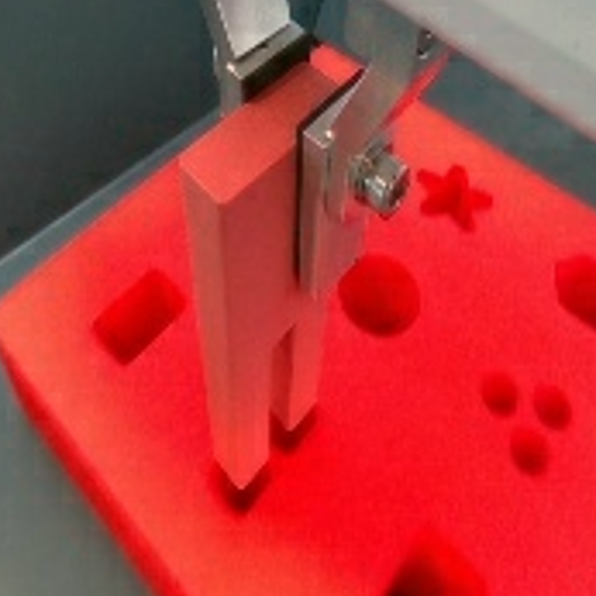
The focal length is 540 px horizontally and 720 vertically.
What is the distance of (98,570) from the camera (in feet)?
0.701

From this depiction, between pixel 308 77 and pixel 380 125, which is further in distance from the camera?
pixel 308 77

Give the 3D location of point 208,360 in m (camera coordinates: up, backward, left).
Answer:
(-0.013, -0.151, 0.025)

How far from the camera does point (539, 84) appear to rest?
0.071 metres

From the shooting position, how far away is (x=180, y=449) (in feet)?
0.621

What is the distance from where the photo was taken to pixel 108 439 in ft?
0.620

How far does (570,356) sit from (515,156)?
160 mm

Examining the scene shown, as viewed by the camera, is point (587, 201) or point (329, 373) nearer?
point (329, 373)

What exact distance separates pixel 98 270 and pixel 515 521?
0.181 metres

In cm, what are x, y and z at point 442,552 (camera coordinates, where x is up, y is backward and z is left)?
(-6.5, -18.2, -4.9)

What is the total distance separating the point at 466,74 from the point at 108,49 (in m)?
0.230

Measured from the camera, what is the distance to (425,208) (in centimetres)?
27.2

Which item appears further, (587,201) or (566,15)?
(587,201)

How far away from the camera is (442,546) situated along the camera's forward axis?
18.1 centimetres

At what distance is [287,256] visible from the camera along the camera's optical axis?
0.461 ft

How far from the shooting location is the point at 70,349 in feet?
0.684

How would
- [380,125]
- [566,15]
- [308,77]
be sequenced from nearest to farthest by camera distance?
1. [566,15]
2. [380,125]
3. [308,77]

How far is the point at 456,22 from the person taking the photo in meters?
0.075

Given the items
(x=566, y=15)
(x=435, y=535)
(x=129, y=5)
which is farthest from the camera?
(x=129, y=5)

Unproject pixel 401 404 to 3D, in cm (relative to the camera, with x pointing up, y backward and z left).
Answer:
(-3.1, -20.5, -3.9)

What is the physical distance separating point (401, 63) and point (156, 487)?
0.437 feet

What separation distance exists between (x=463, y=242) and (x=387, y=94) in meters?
0.160

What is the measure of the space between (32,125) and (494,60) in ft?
0.933
